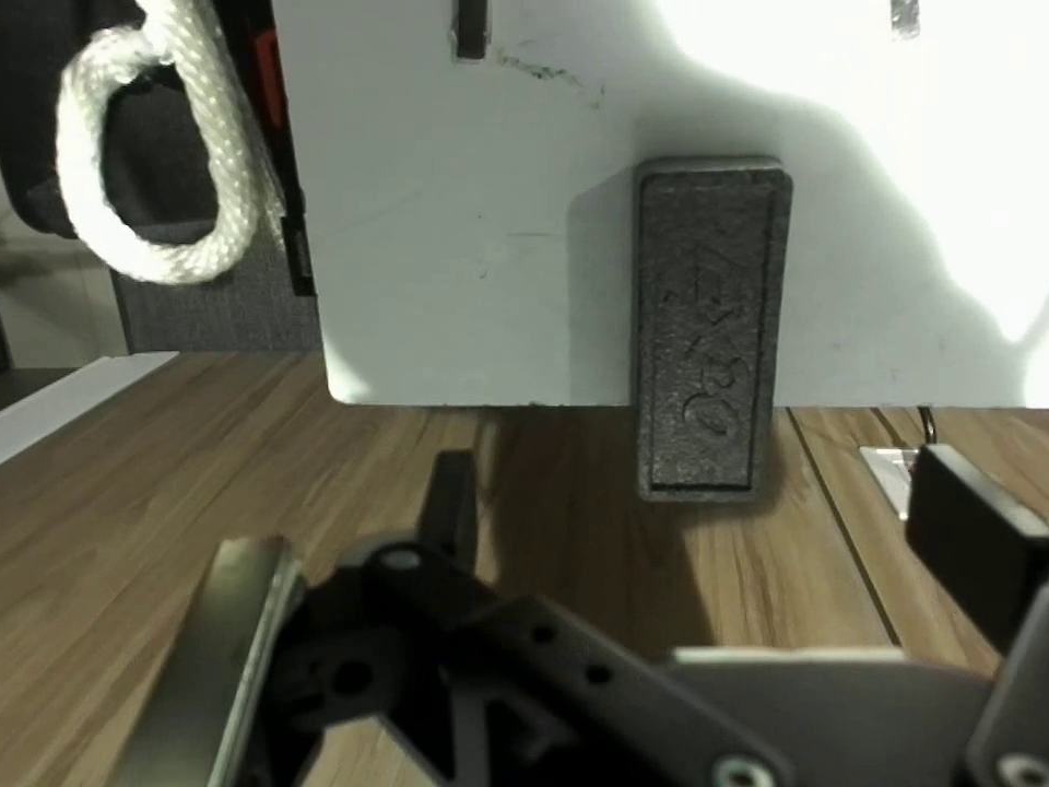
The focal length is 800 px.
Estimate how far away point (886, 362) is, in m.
0.30
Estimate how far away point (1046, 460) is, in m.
0.85
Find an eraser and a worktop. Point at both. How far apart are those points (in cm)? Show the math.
Eraser: at (712, 329), depth ≈ 28.1 cm
Worktop: at (351, 481), depth ≈ 84.9 cm
Difference across the image ≈ 29.3 cm
Depth difference = 84.9 − 28.1 = 56.8 cm
Distance = √(difference across the image² + depth difference²) = √(29.3² + 56.8²) = 63.9 cm
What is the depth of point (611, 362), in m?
0.31
